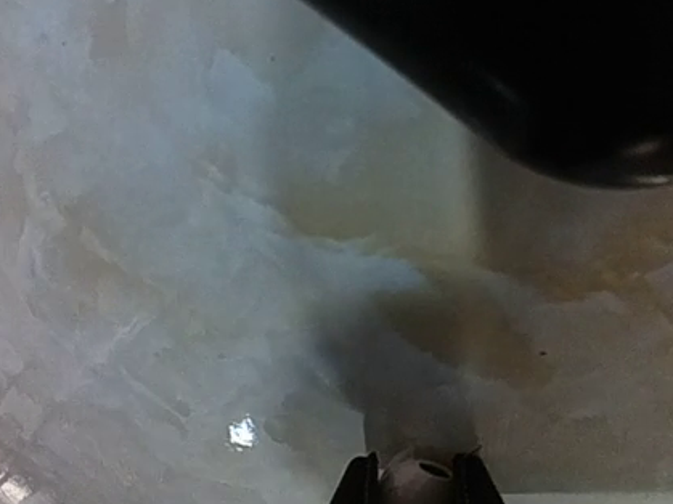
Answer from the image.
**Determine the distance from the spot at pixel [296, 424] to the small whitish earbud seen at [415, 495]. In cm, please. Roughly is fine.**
approximately 3cm

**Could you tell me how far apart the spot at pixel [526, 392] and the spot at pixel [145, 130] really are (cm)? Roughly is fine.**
approximately 7cm

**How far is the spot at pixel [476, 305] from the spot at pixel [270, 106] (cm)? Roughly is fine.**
approximately 4cm

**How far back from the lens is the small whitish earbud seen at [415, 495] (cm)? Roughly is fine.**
approximately 9cm

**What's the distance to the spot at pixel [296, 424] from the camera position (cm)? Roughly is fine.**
approximately 11cm

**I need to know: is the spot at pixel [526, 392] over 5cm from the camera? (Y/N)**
Y

